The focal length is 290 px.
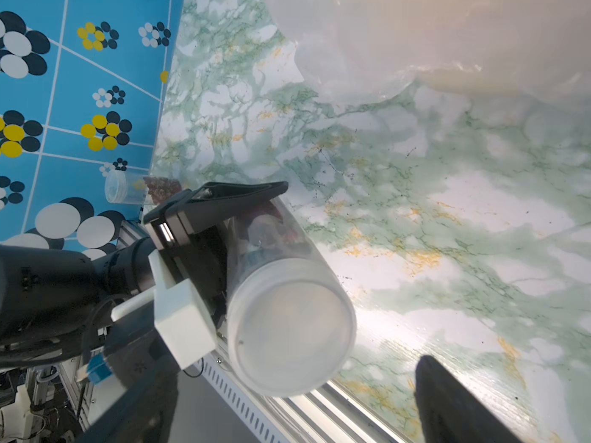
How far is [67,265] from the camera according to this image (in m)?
0.202

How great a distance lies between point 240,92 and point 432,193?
1.105ft

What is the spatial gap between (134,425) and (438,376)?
0.086 m

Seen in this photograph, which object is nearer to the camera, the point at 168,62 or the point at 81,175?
the point at 81,175

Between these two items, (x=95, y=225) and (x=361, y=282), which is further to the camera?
(x=95, y=225)

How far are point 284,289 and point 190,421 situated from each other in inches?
21.09

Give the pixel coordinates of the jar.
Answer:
[275, 243]

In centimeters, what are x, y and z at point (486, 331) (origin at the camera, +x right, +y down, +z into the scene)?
(18.2, 9.8, 28.1)

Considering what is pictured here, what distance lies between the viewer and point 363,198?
0.348 m

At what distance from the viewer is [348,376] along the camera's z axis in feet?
1.159

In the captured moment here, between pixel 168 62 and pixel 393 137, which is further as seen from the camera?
pixel 168 62

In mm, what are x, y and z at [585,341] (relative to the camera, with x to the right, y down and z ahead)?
(240, 93, 244)

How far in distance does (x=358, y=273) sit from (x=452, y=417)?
0.280 metres

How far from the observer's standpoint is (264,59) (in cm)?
44.0

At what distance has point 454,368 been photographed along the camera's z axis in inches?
11.58

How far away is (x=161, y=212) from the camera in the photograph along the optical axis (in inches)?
7.82

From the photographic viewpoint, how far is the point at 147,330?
13.4cm

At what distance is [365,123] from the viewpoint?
34.9 centimetres
